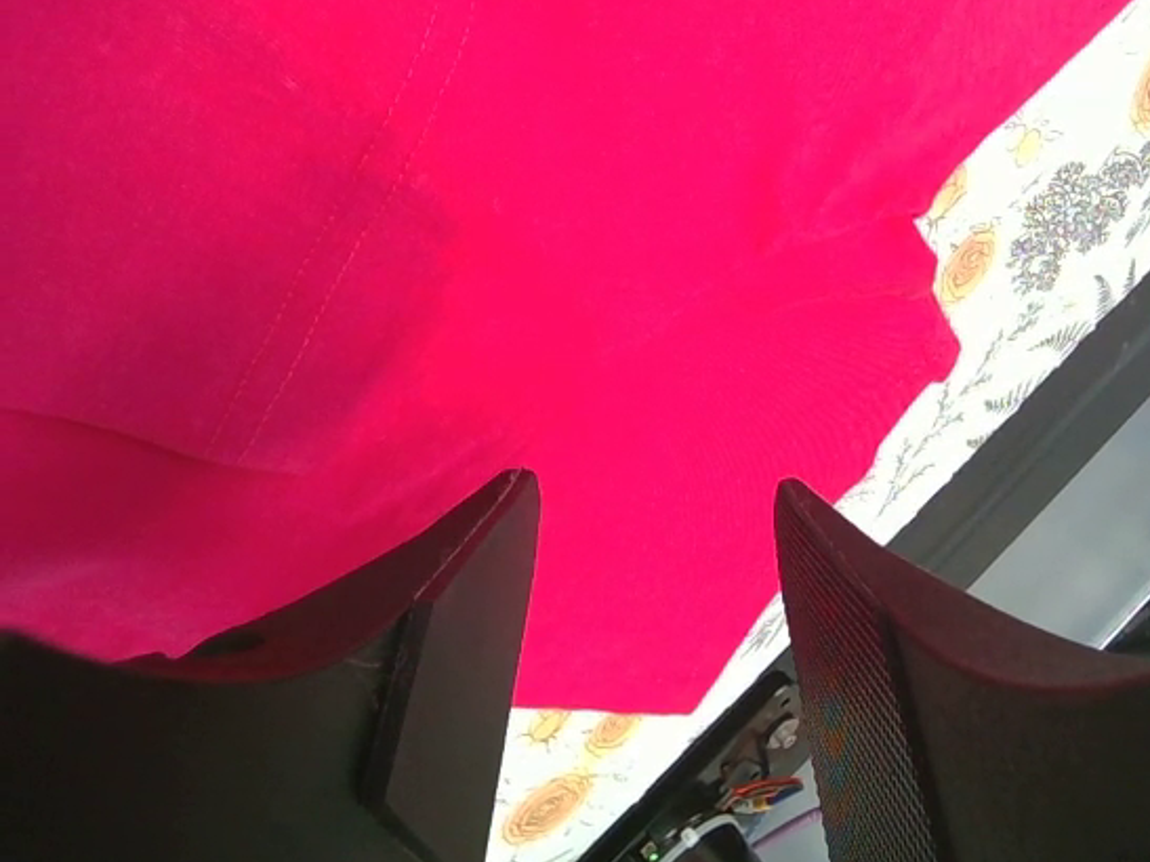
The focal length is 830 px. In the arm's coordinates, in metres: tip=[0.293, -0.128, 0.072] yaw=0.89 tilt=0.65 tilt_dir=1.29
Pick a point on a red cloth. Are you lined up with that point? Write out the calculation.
Red cloth: at (413, 190)
Where the gripper would land if lowered straight down: (510, 353)
Error right in the image ≈ -0.016 m
Error up in the image ≈ 0.044 m
Image right, in the arm's axes = (cos(yaw), sin(yaw)) = (cos(0.89), sin(0.89)) = (0.629, 0.777)
Image up, in the arm's axes = (-sin(yaw), cos(yaw)) = (-0.777, 0.629)
Move = error right × image right + error up × image up = -0.016 × (0.629, 0.777) + 0.044 × (-0.777, 0.629) = (-0.044, 0.015) m
Target = tip + move = (0.293, -0.128) + (-0.044, 0.015) = (0.249, -0.113) m
Distance to move = √((-0.044)² + 0.015²) = 0.046 m
Lined up (within 0.02 m)? 0.046 ≥ 0.02, so no
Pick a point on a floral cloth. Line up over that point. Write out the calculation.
Floral cloth: at (1043, 228)
Where the gripper would land if lowered straight down: (510, 353)
Error right in the image ≈ 0.215 m
Error up in the image ≈ -0.028 m (as if seen from straight overhead; perspective puts the point's pixel above the landing spot)
Image right, in the arm's axes = (cos(yaw), sin(yaw)) = (cos(0.89), sin(0.89)) = (0.629, 0.777)
Image up, in the arm's axes = (-sin(yaw), cos(yaw)) = (-0.777, 0.629)
Move = error right × image right + error up × image up = 0.215 × (0.629, 0.777) + (-0.028) × (-0.777, 0.629) = (0.157, 0.149) m
Target = tip + move = (0.293, -0.128) + (0.157, 0.149) = (0.450, 0.021) m
Distance to move = √(0.157² + 0.149²) = 0.216 m
Lined up already (within 0.02 m)? 0.216 ≥ 0.02, so no
